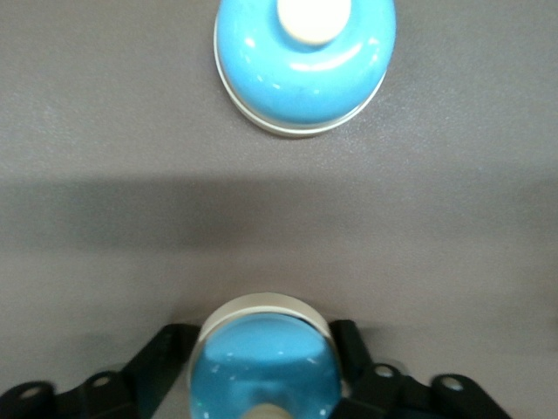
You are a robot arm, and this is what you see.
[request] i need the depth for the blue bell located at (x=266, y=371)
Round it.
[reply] 11 centimeters
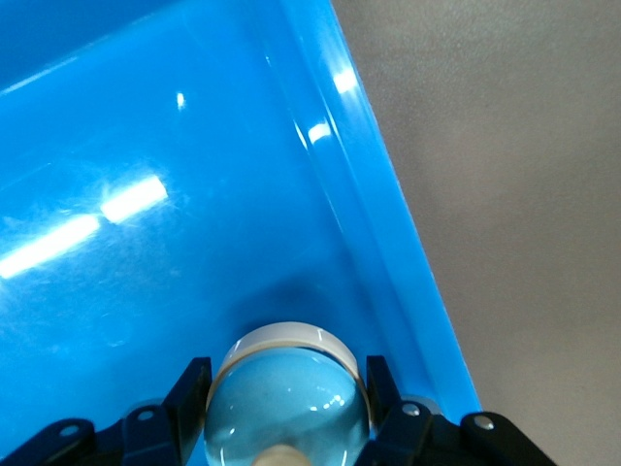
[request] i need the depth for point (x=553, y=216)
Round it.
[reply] 16 centimeters
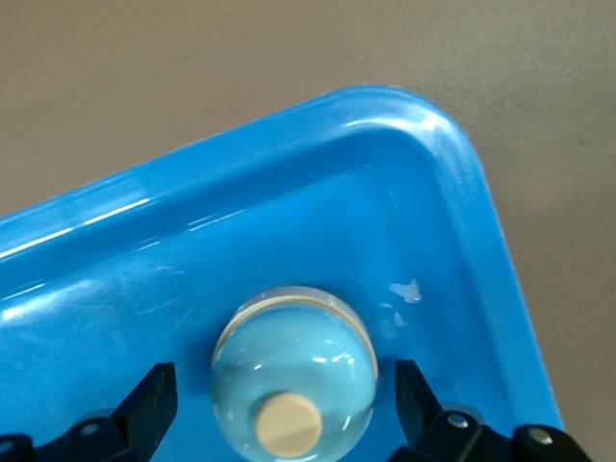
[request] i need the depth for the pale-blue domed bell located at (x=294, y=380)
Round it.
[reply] 12 centimeters
